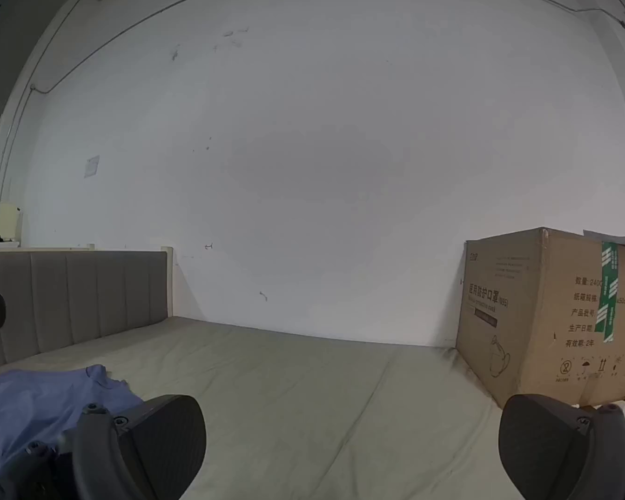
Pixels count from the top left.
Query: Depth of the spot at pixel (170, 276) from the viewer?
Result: 1368 mm
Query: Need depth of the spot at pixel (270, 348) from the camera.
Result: 979 mm
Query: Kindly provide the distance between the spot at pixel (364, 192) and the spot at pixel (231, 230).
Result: 684 mm
